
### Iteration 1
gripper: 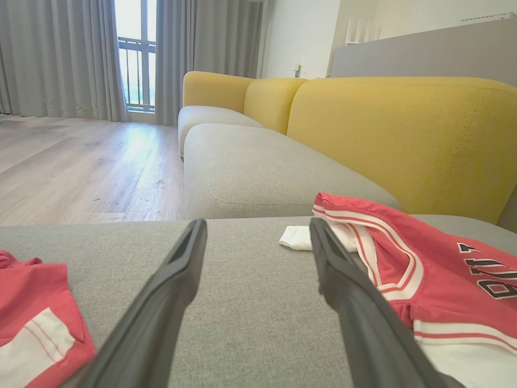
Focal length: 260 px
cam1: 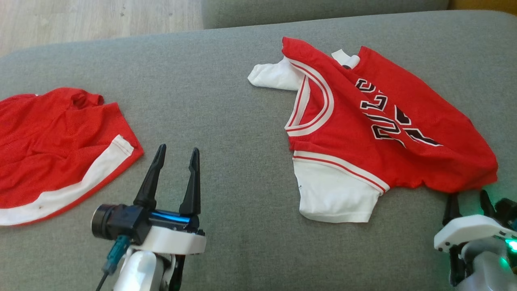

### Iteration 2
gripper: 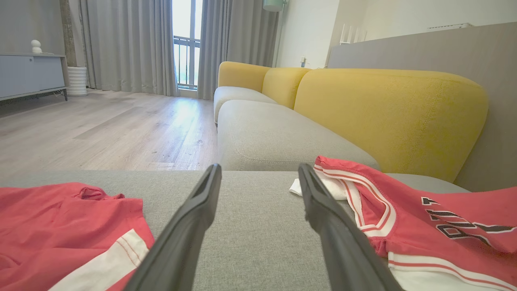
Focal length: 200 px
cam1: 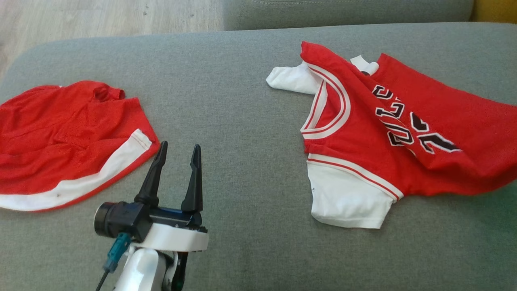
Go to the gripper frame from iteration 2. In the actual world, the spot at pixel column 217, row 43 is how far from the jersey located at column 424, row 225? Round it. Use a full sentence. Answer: Measured point to point, the spot at pixel column 217, row 43 and the jersey located at column 424, row 225 are 3.6 meters apart.
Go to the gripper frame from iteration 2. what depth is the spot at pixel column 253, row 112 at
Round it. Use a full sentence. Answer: The distance between the lens and the spot at pixel column 253, row 112 is 1.1 meters.
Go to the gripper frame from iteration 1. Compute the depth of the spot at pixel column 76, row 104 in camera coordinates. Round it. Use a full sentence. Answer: The camera sees the spot at pixel column 76, row 104 at a depth of 3.0 meters.
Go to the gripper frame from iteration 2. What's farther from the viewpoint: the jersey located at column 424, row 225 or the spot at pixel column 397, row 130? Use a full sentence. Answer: Comparing the jersey located at column 424, row 225 with the spot at pixel column 397, row 130, the object at greater depth is the spot at pixel column 397, row 130.
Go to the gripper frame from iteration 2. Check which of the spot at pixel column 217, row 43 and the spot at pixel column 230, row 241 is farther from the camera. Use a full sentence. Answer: Of the spot at pixel column 217, row 43 and the spot at pixel column 230, row 241, the one with the larger depth is the spot at pixel column 217, row 43.
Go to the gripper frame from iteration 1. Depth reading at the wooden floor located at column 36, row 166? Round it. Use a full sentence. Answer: The distance from the camera to the wooden floor located at column 36, row 166 comes out to 1.5 meters.
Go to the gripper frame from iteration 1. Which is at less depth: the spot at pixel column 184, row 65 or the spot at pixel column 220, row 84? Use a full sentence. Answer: Comparing how far the spot at pixel column 184, row 65 and the spot at pixel column 220, row 84 are from the camera, the nearer is the spot at pixel column 220, row 84.
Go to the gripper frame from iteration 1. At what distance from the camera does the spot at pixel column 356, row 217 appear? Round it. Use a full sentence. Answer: The depth of the spot at pixel column 356, row 217 is 0.3 meters.
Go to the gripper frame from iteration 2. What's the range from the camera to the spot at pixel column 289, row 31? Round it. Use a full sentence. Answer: The depth of the spot at pixel column 289, row 31 is 2.7 meters.
